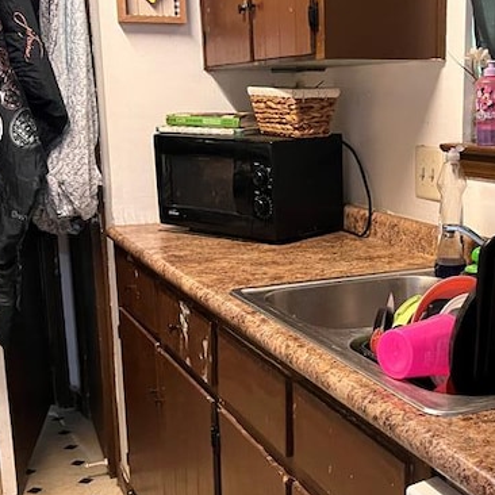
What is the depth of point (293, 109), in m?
2.289
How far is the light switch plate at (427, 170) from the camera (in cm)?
207.0
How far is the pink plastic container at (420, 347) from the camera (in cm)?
116.9
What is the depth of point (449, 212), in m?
1.835
